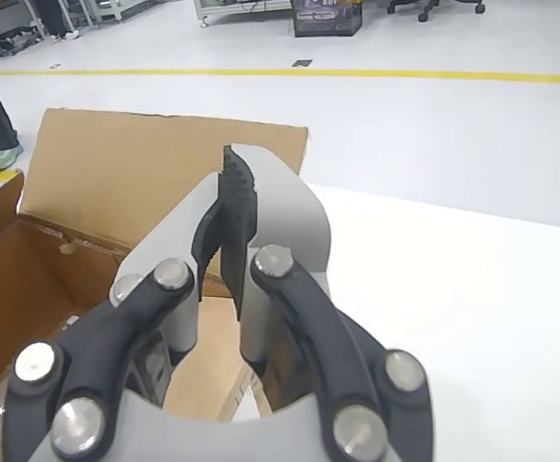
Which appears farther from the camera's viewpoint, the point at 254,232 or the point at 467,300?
the point at 467,300

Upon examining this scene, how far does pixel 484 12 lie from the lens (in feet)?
8.644

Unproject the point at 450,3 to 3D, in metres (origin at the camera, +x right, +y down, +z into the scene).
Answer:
(1.386, -1.817, 2.873)

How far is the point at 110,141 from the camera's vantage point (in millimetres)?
306

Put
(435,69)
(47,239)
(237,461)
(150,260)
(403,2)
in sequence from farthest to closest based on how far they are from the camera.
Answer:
(403,2)
(435,69)
(47,239)
(150,260)
(237,461)

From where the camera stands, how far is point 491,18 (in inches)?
100.32

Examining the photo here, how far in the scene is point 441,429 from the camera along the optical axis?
1.119 ft

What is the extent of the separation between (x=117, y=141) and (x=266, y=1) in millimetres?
3477

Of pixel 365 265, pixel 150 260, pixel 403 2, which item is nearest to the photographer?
pixel 150 260

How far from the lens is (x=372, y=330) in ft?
1.344

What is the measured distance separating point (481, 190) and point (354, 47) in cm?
161.5

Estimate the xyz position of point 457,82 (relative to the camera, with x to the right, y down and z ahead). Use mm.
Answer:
(938, -785, 1970)

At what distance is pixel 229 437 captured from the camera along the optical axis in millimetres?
62

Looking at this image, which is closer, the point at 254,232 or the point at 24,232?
the point at 254,232

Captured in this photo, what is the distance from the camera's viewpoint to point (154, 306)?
0.077 meters

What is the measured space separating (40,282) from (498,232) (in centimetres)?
52.3

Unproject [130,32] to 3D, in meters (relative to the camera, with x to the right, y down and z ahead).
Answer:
(-1.764, -2.325, 3.900)

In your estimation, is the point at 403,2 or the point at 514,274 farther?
the point at 403,2

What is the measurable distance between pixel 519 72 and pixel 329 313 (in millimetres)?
2392

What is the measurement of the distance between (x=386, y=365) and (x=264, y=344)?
0.029m

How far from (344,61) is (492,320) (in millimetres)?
2298

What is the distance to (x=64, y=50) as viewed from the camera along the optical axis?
3.875 meters

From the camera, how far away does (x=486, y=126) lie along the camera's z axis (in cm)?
165.6
